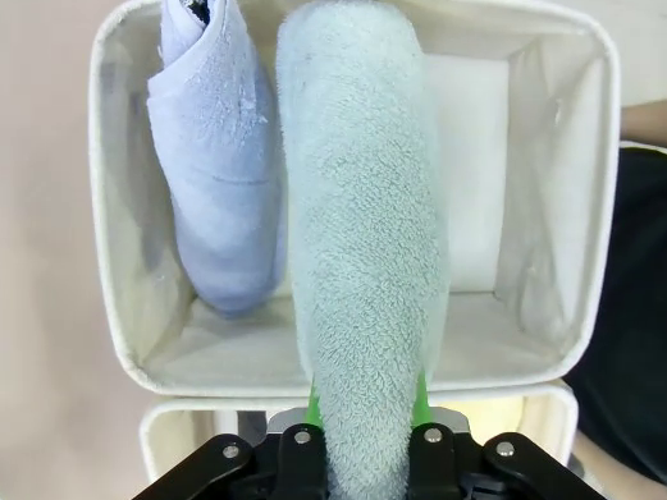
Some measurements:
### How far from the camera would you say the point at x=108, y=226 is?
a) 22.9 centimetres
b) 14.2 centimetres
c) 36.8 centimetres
a) 22.9 centimetres

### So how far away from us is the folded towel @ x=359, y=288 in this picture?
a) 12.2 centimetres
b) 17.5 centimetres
a) 12.2 centimetres

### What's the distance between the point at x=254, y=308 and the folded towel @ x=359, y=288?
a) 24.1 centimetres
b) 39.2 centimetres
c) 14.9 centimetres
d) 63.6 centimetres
a) 24.1 centimetres

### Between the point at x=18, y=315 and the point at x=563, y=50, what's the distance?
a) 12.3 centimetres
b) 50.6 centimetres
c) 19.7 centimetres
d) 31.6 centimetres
b) 50.6 centimetres

